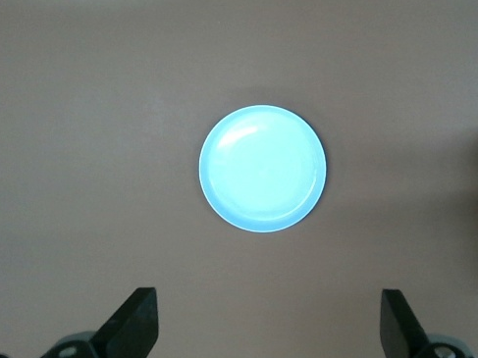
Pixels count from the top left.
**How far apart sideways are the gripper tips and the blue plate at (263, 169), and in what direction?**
left: 3 centimetres

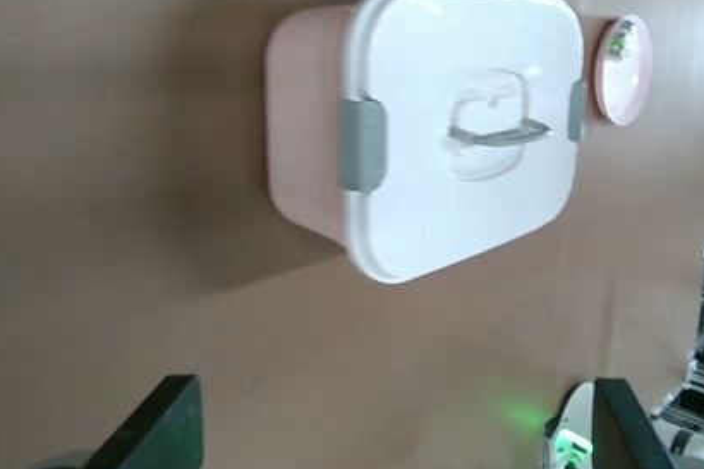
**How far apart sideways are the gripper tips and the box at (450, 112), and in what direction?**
right: 2 centimetres

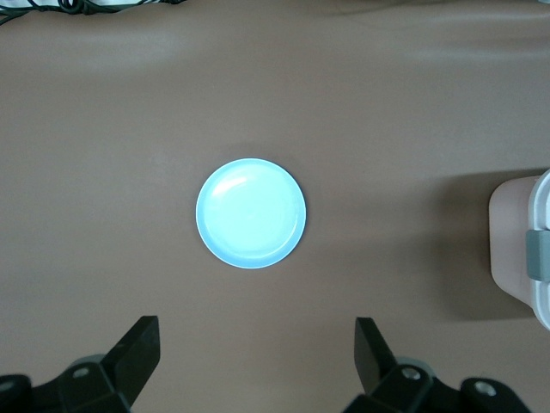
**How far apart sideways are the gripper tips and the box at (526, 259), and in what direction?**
right: 34 centimetres

